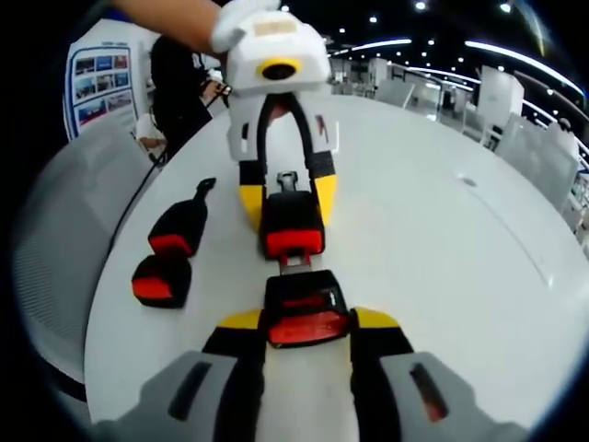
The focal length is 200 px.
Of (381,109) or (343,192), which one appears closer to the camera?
(343,192)

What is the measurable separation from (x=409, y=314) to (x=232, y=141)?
0.663 ft

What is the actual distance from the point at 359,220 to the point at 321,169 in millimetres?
72

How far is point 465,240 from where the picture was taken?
6.64 inches

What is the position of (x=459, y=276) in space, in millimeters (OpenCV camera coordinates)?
(154, 49, 137)

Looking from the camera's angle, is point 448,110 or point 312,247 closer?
point 312,247

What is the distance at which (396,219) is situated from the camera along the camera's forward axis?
0.20m

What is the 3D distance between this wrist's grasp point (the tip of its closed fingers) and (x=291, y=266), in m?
0.04

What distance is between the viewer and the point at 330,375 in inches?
3.75

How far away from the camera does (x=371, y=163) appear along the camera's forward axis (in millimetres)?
306

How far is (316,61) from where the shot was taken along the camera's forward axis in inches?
3.56

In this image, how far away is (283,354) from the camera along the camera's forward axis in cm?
10.7

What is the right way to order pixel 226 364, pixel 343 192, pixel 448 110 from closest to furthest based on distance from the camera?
pixel 226 364 → pixel 343 192 → pixel 448 110

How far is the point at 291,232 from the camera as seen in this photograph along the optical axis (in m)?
0.15

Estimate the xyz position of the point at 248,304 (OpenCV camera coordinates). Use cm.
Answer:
(-3.9, 5.9, 13.5)

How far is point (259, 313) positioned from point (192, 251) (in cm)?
9.9

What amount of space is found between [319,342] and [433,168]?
370mm

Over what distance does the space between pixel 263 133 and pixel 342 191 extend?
12.8cm

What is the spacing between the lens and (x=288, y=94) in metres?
0.14

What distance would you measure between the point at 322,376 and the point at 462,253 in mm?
184

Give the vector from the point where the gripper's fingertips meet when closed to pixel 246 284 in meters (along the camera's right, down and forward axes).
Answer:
(-0.048, -0.014, 0.022)

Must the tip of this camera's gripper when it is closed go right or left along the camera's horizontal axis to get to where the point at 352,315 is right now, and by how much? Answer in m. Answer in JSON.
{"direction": "right", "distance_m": 0.025}

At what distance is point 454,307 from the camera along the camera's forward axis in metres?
0.12

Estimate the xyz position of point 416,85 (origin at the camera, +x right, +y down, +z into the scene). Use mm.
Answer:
(3449, -4212, 3884)

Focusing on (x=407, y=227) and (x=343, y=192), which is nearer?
(x=407, y=227)

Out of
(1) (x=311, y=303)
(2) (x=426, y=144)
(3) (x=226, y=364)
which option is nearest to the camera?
(3) (x=226, y=364)

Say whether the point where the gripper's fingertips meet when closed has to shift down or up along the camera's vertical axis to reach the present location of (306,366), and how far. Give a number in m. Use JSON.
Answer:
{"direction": "down", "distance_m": 0.028}
